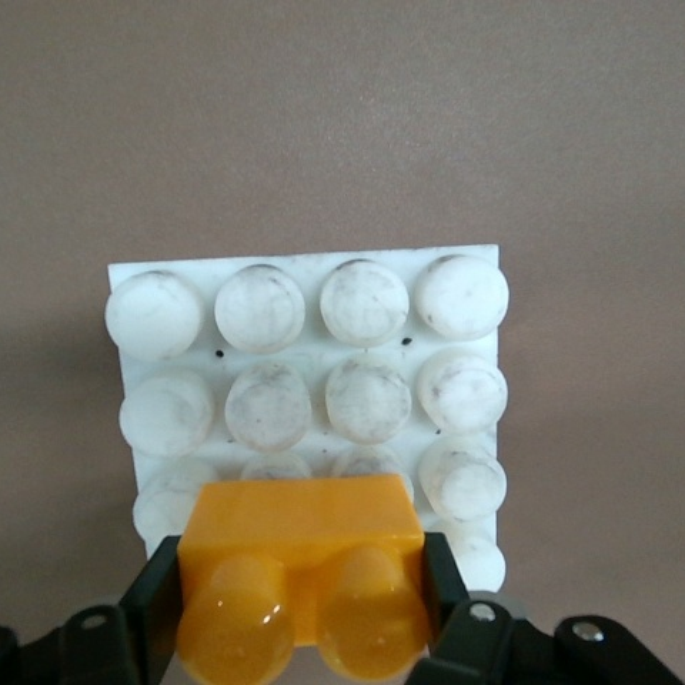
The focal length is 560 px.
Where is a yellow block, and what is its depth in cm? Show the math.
Position in the image: (304, 572)
Edge pixels: (182, 585), (423, 576)
Size in the image = √((423 - 182)² + (585 - 576)²) = 241 px
Physical size ≈ 5.9 cm
Depth = focal length · physical size / size in the image = 560 · 5.9 / 241 = 13.7 cm
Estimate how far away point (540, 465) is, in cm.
20.6
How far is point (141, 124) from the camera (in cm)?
17.2
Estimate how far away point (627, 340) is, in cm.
20.0
